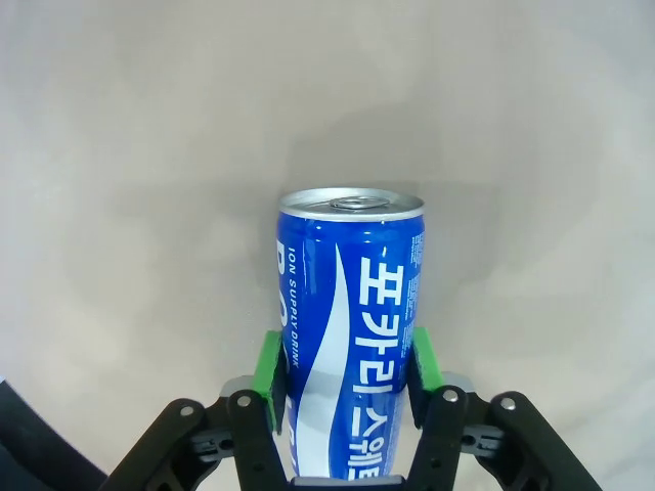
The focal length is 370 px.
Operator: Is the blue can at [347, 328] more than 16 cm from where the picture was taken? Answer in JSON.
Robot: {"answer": false}
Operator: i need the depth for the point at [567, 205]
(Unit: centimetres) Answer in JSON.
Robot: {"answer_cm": 14.8}
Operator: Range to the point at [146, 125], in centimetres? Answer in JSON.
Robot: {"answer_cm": 15.1}
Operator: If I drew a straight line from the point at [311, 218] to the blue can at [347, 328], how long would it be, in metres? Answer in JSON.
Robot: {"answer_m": 0.035}
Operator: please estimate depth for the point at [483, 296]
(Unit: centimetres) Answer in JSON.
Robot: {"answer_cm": 16.5}
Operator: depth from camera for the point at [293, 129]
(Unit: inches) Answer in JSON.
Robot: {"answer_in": 5.8}
